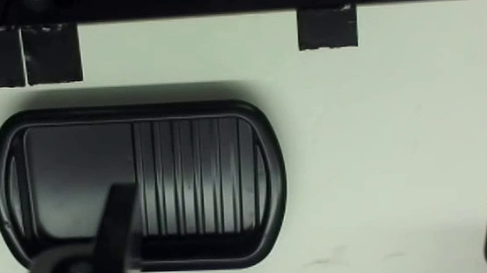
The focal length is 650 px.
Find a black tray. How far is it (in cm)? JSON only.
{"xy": [80, 168], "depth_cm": 58.9}
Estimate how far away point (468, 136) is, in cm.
56.0
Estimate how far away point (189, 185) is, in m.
0.583
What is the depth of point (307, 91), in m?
0.561
